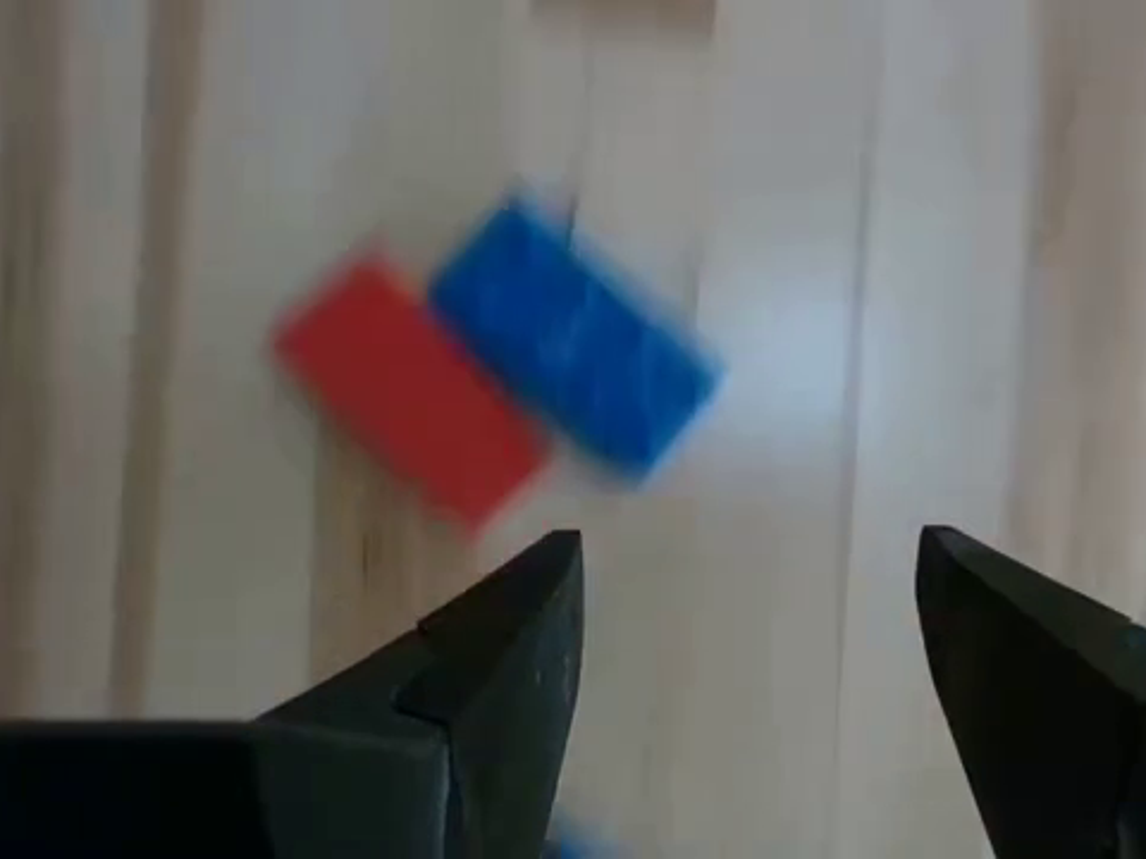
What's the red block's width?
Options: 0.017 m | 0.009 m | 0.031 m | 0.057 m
0.031 m
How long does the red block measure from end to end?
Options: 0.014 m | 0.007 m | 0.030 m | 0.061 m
0.061 m
